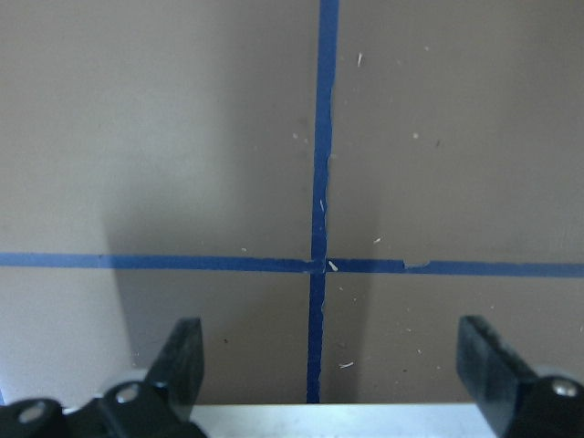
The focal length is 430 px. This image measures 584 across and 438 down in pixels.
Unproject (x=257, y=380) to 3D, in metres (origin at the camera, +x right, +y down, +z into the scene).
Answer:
(-0.030, 0.117, 0.306)

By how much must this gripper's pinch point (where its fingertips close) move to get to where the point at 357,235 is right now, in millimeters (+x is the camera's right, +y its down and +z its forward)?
(24, -27, 106)

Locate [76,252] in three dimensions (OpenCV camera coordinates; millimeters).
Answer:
(-144, 22, 275)

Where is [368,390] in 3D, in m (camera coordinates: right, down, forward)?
(0.050, 0.124, 0.307)

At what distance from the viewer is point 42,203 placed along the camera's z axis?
264 millimetres

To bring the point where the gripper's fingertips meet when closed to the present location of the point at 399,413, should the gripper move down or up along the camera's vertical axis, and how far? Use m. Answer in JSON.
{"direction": "down", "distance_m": 0.052}

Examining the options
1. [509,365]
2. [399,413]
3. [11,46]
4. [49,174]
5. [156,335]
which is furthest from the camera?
[156,335]

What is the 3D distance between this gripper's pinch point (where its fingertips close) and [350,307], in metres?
0.128

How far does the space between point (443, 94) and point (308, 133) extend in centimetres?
7.7

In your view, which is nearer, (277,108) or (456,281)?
(277,108)

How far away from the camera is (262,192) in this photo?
257 millimetres

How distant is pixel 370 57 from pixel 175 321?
0.208m

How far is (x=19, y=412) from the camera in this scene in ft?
0.294

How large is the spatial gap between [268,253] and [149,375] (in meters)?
0.164

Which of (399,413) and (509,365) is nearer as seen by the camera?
(509,365)

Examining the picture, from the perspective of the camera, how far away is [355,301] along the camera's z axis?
281mm

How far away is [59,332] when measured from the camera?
0.297m

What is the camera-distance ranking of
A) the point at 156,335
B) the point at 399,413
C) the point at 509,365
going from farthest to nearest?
the point at 156,335 > the point at 399,413 > the point at 509,365

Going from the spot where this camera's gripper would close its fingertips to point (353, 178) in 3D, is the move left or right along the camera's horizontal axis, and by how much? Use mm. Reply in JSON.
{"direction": "right", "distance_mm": 21}

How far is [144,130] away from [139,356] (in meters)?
0.161

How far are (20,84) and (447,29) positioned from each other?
9.30 inches

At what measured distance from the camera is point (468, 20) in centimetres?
22.1

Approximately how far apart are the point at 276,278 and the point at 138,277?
9.1 centimetres

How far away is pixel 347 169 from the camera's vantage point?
0.821 feet

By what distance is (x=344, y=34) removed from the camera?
0.225 m

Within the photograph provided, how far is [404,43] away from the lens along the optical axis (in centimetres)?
22.6
